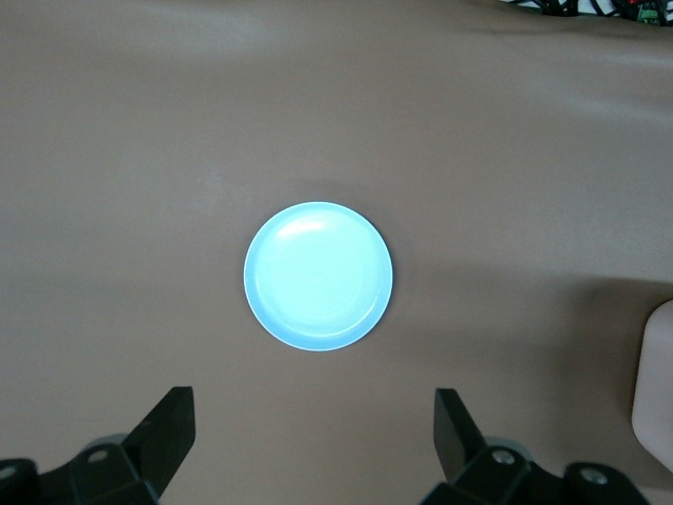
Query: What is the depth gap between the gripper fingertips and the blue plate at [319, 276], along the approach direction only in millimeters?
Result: 357
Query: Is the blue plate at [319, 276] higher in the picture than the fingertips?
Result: yes
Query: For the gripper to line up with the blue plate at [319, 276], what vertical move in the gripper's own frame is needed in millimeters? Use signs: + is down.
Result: -7
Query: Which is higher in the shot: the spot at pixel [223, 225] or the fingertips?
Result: the spot at pixel [223, 225]
